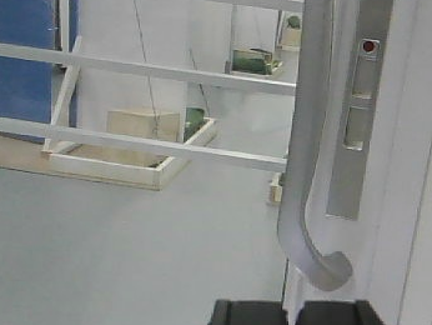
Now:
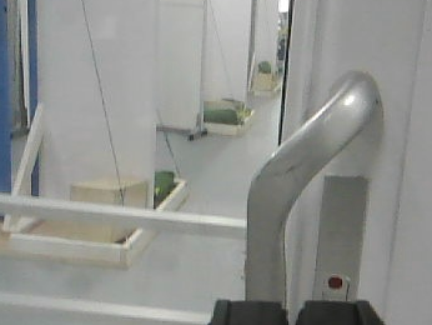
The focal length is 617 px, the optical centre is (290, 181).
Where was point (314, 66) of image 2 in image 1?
out of view
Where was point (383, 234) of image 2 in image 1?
[409, 5]
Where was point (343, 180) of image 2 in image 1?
out of view
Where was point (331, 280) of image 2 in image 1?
[366, 46]
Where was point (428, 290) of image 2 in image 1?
out of view
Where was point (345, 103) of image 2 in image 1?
out of view
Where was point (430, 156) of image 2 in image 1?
out of view
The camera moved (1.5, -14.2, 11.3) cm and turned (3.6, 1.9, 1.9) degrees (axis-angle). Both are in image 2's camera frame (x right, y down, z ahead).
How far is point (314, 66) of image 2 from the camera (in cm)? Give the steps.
In image 1: out of view, so can't triangulate
Depth ≈ 36.2 cm
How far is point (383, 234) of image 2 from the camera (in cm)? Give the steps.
In image 1: (409, 5)
Lens distortion: small
Corrected for the turn = (409, 5) rotated by (-3.6, -1.9, -1.9) degrees = (381, 44)
Shift in y = 44 - 234 = -190 px
Pixels from centre = 44 - 181 = -137 px
Depth = (focal length × move down - pixels from centre × move ahead) / shift = (617 × (-14.2) - (-137) × 11.3) / (-190) = (-8761.4 - (-1548.1)) / (-190) = -7213.3 / (-190) = 38.0 cm
